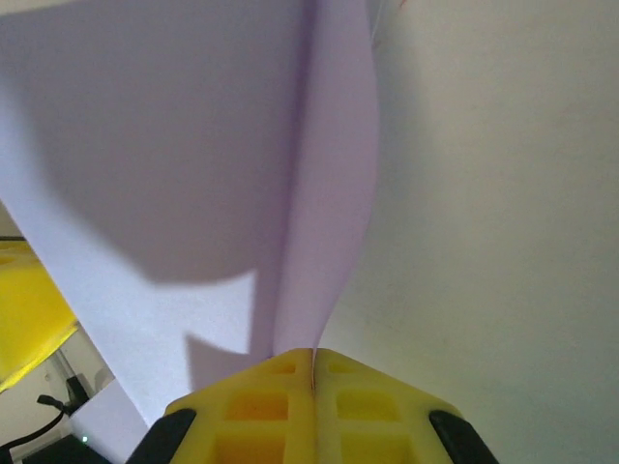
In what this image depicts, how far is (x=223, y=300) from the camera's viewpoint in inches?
4.74

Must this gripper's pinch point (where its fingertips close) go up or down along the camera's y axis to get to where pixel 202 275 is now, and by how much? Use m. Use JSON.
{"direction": "up", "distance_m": 0.020}

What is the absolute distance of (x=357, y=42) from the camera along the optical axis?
78 millimetres

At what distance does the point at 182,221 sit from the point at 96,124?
4.1cm

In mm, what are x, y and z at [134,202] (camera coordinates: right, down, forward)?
(-55, -9, 120)

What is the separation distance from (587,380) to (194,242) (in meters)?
0.101

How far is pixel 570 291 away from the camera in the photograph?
0.208 ft

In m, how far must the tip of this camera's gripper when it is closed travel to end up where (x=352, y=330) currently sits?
0.015

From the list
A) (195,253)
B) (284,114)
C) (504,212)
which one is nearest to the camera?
(504,212)

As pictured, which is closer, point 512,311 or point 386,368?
point 512,311

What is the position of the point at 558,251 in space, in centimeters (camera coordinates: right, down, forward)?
(4.2, 0.3, 6.3)

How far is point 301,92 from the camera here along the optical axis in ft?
0.292

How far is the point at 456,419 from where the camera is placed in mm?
61

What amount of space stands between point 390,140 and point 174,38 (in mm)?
64

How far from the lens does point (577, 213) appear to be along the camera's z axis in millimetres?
60

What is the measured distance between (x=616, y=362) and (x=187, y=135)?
0.354 feet

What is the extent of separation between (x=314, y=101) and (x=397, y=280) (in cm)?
4.5

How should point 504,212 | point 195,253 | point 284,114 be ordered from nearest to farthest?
point 504,212 → point 284,114 → point 195,253

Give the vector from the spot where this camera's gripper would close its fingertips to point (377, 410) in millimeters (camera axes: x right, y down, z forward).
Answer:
(12, 0, -22)

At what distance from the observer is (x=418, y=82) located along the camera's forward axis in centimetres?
7.4

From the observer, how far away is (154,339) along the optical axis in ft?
0.431

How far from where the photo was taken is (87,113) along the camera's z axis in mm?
116

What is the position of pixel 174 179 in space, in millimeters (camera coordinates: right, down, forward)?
(-40, -16, 114)

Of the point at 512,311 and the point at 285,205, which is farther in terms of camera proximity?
the point at 285,205

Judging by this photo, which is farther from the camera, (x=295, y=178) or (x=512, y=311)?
(x=295, y=178)

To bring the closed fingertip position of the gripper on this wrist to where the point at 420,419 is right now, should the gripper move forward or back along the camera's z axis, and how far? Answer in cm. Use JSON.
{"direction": "back", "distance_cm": 3.3}

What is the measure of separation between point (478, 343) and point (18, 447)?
0.472 meters
